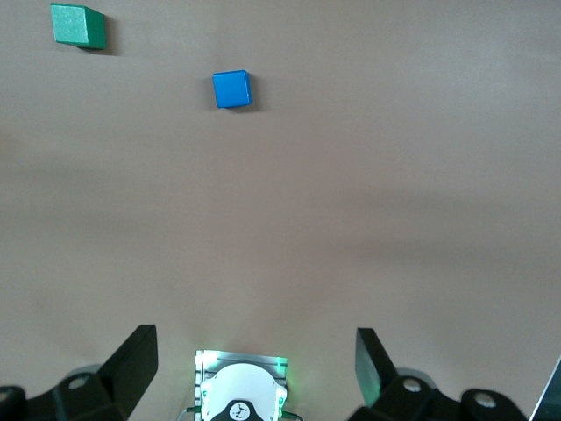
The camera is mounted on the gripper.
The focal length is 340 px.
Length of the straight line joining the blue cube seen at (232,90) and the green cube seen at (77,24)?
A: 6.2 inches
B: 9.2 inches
B
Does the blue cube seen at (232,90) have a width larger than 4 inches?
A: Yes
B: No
B
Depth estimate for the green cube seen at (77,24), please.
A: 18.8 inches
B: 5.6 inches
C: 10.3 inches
A
